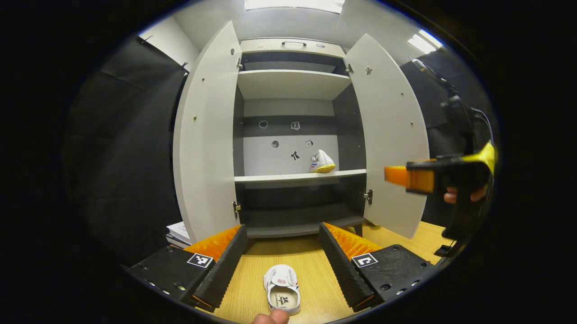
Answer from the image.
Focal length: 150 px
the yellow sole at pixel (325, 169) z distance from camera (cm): 42
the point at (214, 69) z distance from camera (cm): 22
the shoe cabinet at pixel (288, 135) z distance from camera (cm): 69
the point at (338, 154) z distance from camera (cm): 71
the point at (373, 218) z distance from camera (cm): 38
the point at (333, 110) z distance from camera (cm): 70
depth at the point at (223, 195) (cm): 30
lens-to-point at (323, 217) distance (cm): 49
